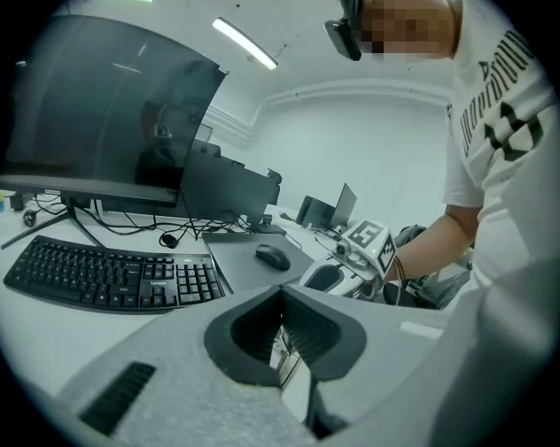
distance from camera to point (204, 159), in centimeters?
The depth is 38.3 centimeters.

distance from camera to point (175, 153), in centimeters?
The depth is 23.4 centimeters.

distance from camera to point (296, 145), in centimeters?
The depth is 232.8 centimeters.

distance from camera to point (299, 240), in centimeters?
The depth is 74.3 centimeters.

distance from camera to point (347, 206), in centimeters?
The depth is 126.8 centimeters.

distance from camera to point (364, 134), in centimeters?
The depth is 154.8 centimeters.

